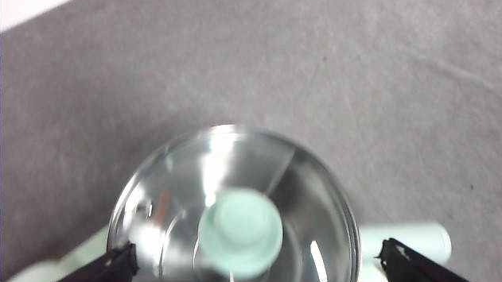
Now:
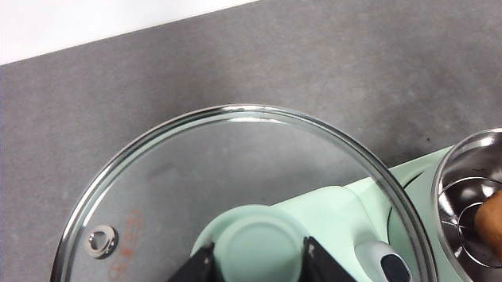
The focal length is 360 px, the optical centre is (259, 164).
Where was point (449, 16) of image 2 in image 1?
[201, 12]
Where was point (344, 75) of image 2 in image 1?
[88, 109]
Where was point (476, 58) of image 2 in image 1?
[235, 50]
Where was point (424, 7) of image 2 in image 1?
[172, 10]
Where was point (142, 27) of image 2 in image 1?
out of view
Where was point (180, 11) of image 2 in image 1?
out of view
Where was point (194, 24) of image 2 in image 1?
out of view
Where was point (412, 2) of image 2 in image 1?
[157, 8]
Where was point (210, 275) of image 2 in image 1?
on the gripper
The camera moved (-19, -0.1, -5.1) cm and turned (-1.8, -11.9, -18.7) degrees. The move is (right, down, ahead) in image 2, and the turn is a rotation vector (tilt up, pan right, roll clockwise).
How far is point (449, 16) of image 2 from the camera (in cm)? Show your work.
In image 1: (201, 12)
Lens distortion: small
Corrected for the turn = (201, 12) rotated by (1.8, 11.9, 18.7) degrees = (329, 0)
Shift in x = 329 − 449 = -120 px
Pixels from centre = 329 − 259 = 70 px
Depth = (focal length × move right − pixels from centre × move ahead) ÷ shift = (360 × (-19) − 70 × (-5.1)) ÷ (-120) = (-6840 − (-357)) ÷ (-120) = -6483 ÷ (-120) = 54.0 cm
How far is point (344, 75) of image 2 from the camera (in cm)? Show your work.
In image 1: (88, 109)
Lens distortion: small
Corrected for the turn = (88, 109) rotated by (1.8, 11.9, 18.7) degrees = (197, 64)
Shift in x = 197 − 344 = -147 px
Pixels from centre = 197 − 259 = -62 px
Depth = (focal length × move right − pixels from centre × move ahead) ÷ shift = (360 × (-19) − (-62) × (-5.1)) ÷ (-147) = (-6840 − 316.2) ÷ (-147) = -7156.2 ÷ (-147) = 48.7 cm
